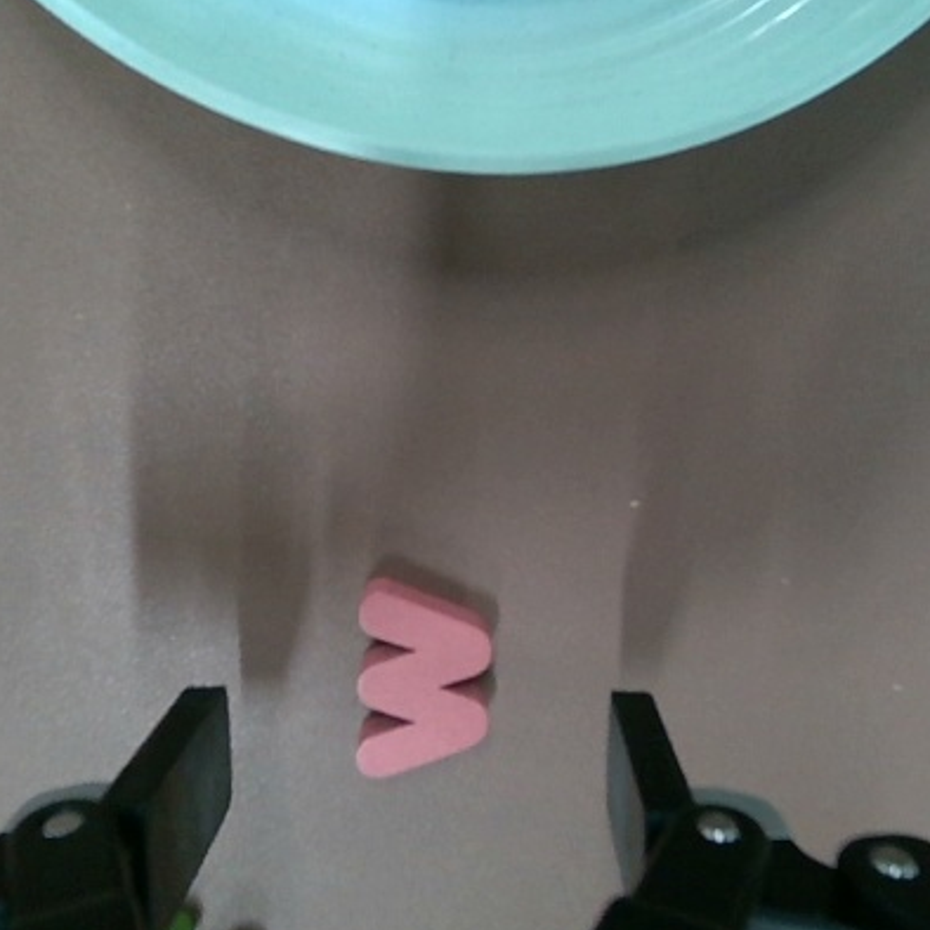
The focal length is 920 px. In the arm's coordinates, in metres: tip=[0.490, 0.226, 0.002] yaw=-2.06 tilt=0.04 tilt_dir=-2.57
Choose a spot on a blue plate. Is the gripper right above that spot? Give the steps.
Blue plate: pixel (470, 1)
Where the gripper would land: (425, 713)
Error right in the picture ≈ 0.010 m
Error up in the picture ≈ 0.126 m
Picture right, in the arm's axes = (cos(yaw), sin(yaw)) = (cos(-2.06), sin(-2.06)) = (-0.470, -0.883)
Picture up, in the arm's axes = (-sin(yaw), cos(yaw)) = (0.883, -0.470)
Move = error right · picture right + error up · picture up = 0.010 · (-0.470, -0.883) + 0.126 · (0.883, -0.470) = (0.107, -0.068) m
Target = tip + move = (0.490, 0.226) + (0.107, -0.068) = (0.597, 0.158) m
Length of the move = √(0.107² + (-0.068)²) = 0.127 m
Lined up (within 0.02 m)? 0.127 ≥ 0.02, so no
